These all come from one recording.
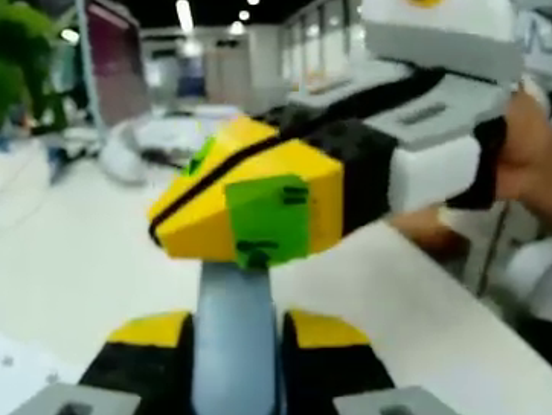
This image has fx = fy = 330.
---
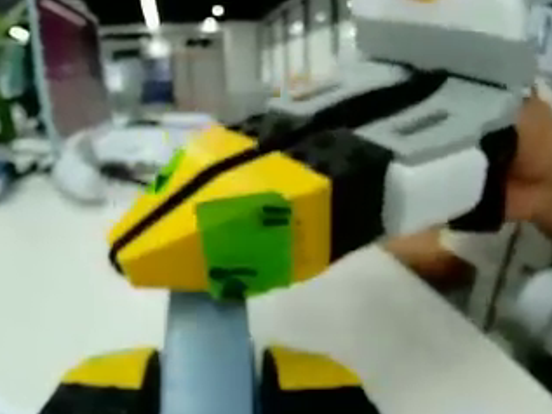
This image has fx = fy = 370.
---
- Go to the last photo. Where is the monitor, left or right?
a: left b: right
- a: left
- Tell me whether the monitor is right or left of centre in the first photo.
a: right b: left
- b: left
